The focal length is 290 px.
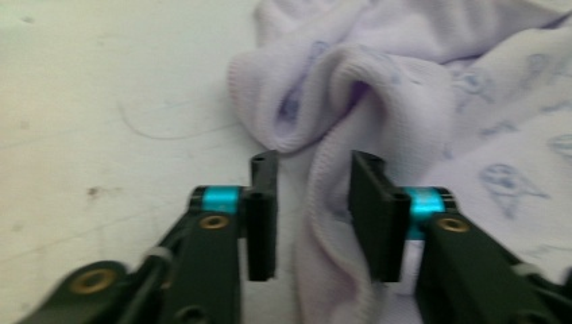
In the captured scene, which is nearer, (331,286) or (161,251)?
(161,251)

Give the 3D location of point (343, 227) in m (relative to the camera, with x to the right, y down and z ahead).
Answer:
(0.019, 0.022, 0.099)

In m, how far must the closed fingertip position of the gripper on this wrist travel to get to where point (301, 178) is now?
0.012

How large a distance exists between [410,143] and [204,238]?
0.073 meters

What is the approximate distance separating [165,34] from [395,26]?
152 millimetres

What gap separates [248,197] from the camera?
0.242 feet

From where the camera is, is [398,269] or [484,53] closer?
[398,269]

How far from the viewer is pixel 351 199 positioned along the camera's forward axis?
0.324 ft

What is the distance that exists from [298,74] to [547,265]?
12.3 cm

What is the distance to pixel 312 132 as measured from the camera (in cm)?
12.5

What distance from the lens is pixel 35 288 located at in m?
0.099

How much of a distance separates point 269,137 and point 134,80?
0.095 m

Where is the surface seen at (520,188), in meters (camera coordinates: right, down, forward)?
(0.113, 0.013, 0.140)

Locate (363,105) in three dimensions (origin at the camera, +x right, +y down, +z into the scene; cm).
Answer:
(2.8, -2.1, 10.7)

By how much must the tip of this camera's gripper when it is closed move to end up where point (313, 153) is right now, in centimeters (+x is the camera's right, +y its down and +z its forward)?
(0.3, -1.1, 2.1)

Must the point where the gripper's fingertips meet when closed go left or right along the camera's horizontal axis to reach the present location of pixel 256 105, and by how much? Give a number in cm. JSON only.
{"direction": "left", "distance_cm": 2.3}

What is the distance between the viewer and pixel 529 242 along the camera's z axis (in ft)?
0.409

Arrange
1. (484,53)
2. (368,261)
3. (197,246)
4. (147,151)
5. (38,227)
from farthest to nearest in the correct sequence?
1. (484,53)
2. (147,151)
3. (38,227)
4. (368,261)
5. (197,246)

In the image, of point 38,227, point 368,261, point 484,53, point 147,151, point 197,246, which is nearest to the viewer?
point 197,246

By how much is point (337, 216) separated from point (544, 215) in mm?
104

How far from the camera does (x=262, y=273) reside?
77mm

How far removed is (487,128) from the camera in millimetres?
161

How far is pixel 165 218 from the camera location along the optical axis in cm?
11.8

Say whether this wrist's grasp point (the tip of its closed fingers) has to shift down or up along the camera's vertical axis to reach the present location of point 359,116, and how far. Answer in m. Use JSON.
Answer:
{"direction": "up", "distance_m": 0.024}

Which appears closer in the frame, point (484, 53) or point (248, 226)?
point (248, 226)

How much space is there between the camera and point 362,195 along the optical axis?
0.294 feet

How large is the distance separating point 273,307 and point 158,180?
0.072m
